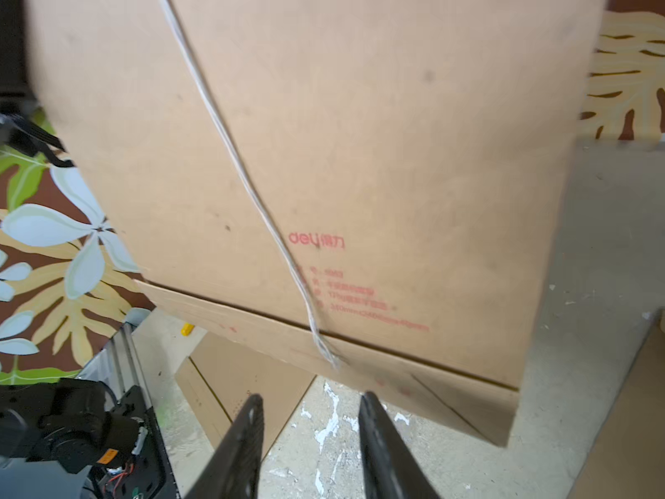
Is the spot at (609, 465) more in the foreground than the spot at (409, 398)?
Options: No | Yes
No
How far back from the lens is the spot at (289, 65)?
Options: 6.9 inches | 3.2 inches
3.2 inches
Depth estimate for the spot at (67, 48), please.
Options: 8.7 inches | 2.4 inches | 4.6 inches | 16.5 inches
4.6 inches
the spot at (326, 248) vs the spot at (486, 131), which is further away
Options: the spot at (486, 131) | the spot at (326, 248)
the spot at (326, 248)
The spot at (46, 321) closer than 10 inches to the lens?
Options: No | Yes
No
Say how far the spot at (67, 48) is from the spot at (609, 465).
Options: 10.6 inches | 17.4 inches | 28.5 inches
17.4 inches
